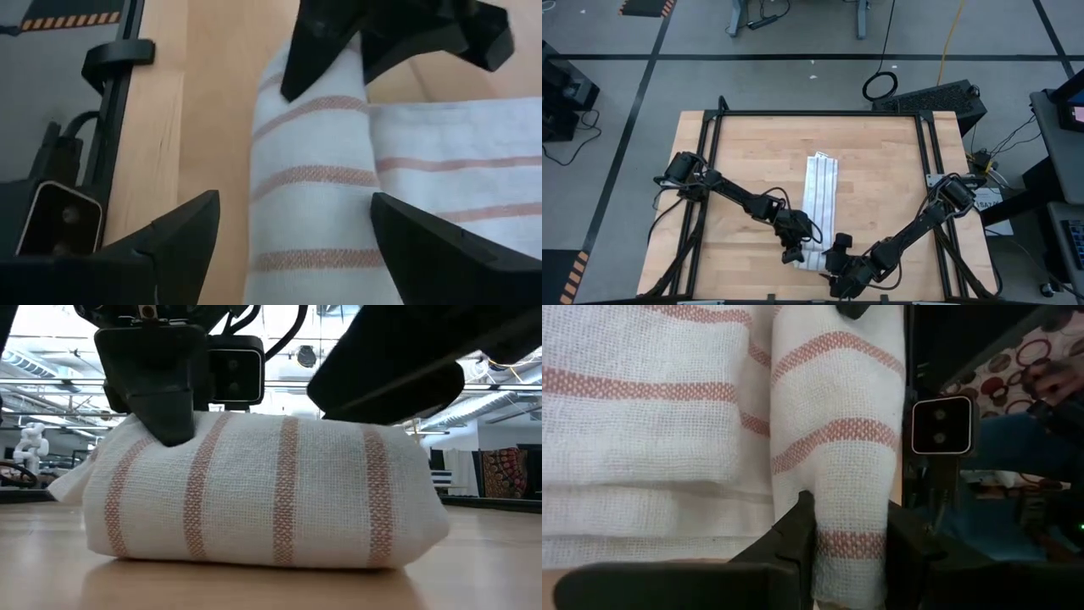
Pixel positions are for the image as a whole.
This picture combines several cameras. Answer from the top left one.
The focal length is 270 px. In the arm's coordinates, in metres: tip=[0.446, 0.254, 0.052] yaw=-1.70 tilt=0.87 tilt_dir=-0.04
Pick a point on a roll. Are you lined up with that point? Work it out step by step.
Roll: at (314, 187)
Where the gripper would land if lowered straight down: (298, 200)
Offset right in the image ≈ 0.007 m
Offset up in the image ≈ 0.004 m
Image right, in the arm's axes = (cos(yaw), sin(yaw)) = (cos(-1.70), sin(-1.70)) = (-0.129, -0.992)
Image up, in the arm's axes = (-sin(yaw), cos(yaw)) = (0.992, -0.129)
Move = offset right · image right + offset up · image up = 0.007 · (-0.129, -0.992) + 0.004 · (0.992, -0.129) = (0.003, -0.007) m
Target = tip + move = (0.446, 0.254) + (0.003, -0.007) = (0.449, 0.247) m
Distance to move = √(0.003² + (-0.007)²) = 0.008 m
Lined up (within 0.02 m)? 0.008 < 0.02, so yes
